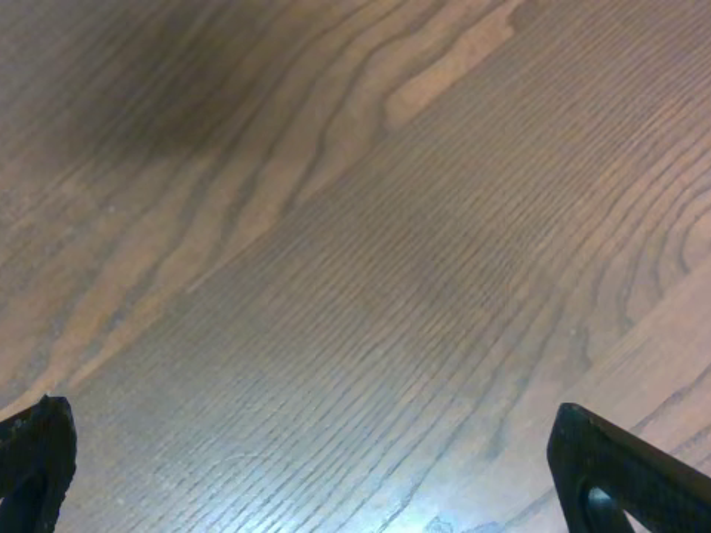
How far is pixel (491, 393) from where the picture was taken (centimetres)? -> About 27.9cm
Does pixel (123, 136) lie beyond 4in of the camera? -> Yes
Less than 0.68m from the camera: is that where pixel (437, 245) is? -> Yes
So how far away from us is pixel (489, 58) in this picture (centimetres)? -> About 29.5cm
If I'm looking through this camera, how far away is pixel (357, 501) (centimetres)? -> About 26.0cm
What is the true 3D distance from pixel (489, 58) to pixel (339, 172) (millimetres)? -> About 117mm
